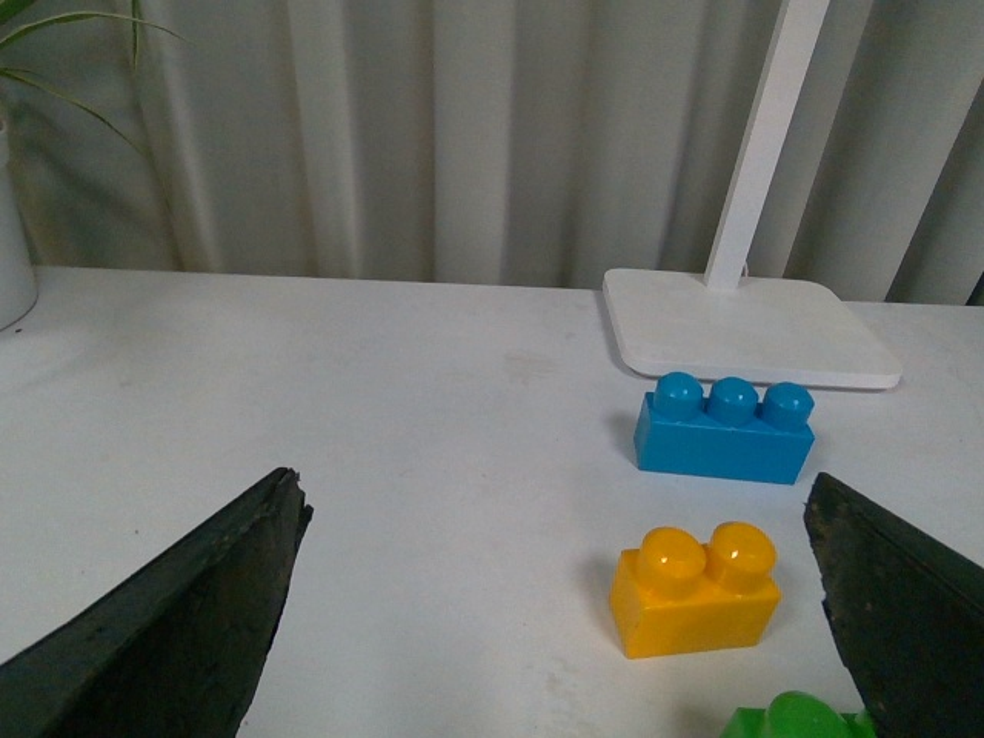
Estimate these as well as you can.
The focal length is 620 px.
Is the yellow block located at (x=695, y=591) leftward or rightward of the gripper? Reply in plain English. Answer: My answer: right.
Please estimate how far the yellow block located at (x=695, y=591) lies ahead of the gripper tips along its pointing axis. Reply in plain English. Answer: 9.7 centimetres along the approach axis.
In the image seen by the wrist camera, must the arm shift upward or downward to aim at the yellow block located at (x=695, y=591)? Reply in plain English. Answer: That's a move down.
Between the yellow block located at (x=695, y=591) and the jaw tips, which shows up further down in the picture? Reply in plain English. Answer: In the picture, the yellow block located at (x=695, y=591) appears further down.
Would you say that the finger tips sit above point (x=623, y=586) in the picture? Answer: Yes.
